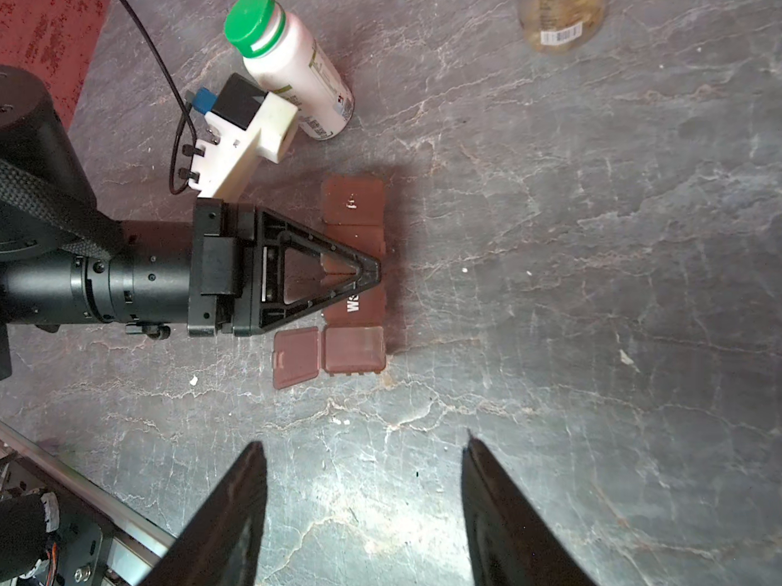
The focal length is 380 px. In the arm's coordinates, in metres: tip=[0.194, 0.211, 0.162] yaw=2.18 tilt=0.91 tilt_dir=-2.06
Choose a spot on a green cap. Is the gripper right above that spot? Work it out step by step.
Green cap: pixel (251, 13)
Spot straight below the gripper: (486, 415)
Offset right in the image ≈ -0.098 m
Offset up in the image ≈ 0.228 m
Image right, in the arm's axes = (cos(yaw), sin(yaw)) = (cos(2.18), sin(2.18)) = (-0.572, 0.820)
Image up, in the arm's axes = (-sin(yaw), cos(yaw)) = (-0.820, -0.572)
Move = offset right × image right + offset up × image up = -0.098 × (-0.572, 0.820) + 0.228 × (-0.820, -0.572) = (-0.131, -0.211) m
Goal = tip + move = (0.194, 0.211) + (-0.131, -0.211) = (0.063, 0.000) m
Distance to move = √((-0.131)² + (-0.211)²) = 0.248 m
Lined up (within 0.02 m)? 0.248 ≥ 0.02, so no
